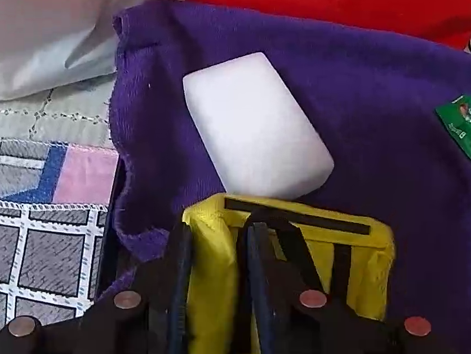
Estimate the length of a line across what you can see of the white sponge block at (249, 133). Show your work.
Real size ≈ 5.2 cm
Edge pixels: (207, 153), (301, 109)
Apparent size = sqrt((301 - 207)^2 + (153 - 109)^2) = 104 px
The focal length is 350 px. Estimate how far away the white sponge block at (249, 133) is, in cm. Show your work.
Distance from the camera = focal length * real size / apparent size = 350 * 5.2 / 104 = 17.5 cm
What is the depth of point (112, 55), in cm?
19.9
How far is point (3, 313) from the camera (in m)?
0.14
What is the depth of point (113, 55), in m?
0.20
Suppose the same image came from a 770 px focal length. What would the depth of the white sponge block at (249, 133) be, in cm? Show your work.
Distance from the camera = focal length * real size / apparent size = 770 * 5.2 / 104 = 38.5 cm
